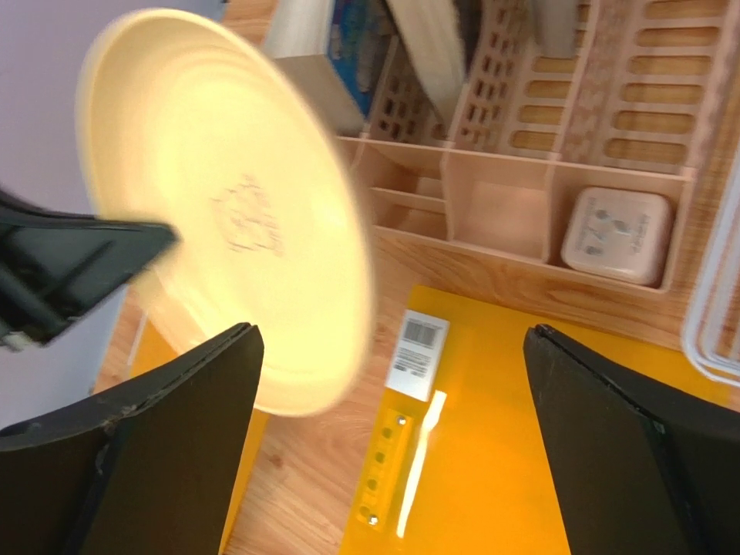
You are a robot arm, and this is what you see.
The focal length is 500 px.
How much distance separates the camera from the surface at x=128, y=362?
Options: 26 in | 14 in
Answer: 26 in
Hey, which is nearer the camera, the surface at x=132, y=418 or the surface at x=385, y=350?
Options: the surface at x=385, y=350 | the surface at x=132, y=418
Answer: the surface at x=132, y=418
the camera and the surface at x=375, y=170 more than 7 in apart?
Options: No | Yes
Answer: Yes
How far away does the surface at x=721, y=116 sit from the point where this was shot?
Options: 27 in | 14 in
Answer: 14 in
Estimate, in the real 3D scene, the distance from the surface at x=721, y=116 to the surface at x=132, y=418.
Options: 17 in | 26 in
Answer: 17 in
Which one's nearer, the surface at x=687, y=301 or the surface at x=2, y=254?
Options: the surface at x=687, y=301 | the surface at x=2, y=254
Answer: the surface at x=2, y=254
